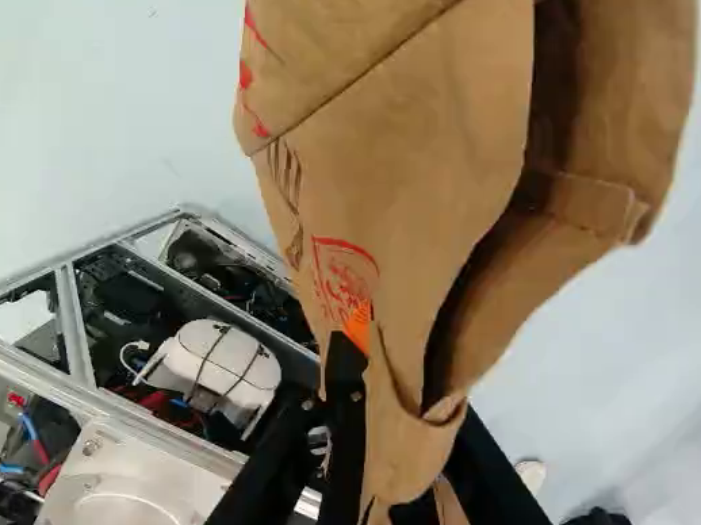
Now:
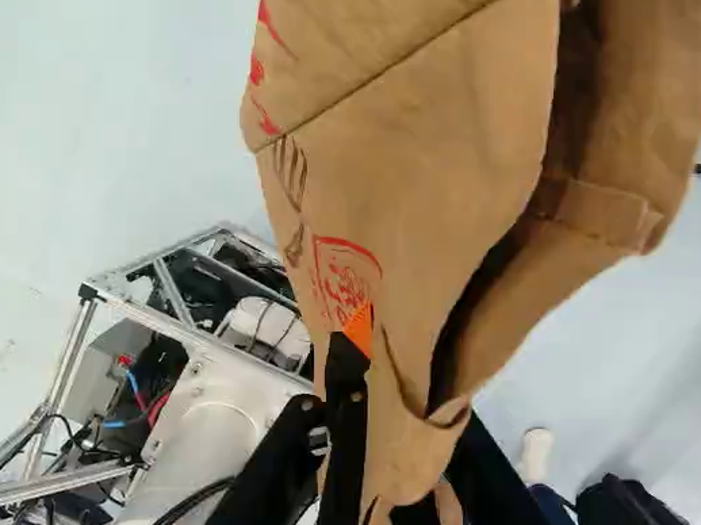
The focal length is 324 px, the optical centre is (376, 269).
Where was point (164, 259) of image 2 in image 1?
[76, 263]
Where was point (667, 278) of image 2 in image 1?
out of view
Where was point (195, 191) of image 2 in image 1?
[158, 159]
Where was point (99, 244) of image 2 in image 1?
[39, 213]
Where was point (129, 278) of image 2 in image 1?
[9, 298]
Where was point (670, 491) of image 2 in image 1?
out of view
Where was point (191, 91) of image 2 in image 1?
[156, 29]
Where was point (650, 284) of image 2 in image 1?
[683, 322]
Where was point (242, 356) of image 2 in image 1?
[157, 430]
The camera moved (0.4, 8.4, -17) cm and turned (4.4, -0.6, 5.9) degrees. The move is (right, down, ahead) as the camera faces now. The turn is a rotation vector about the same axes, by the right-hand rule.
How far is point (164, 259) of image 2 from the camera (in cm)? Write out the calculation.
Match in image 1: (76, 263)
Lens distortion: small
Corrected for the turn = (76, 263) rotated by (-4.4, 0.6, -5.9) degrees = (83, 318)
Disparity in x = 83 − 164 = -81 px
Pixels from centre = 83 − 376 = -293 px
Depth = (focal length × move right − pixels from centre × move ahead) / disparity = (324 × 0.4 − (-293) × (-17)) / (-81) = (129.6 − 4981) / (-81) = -4851.4 / (-81) = 59.9 cm
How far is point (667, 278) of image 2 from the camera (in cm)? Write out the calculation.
Match in image 1: out of view, so can't triangulate
Depth ≈ 110.9 cm
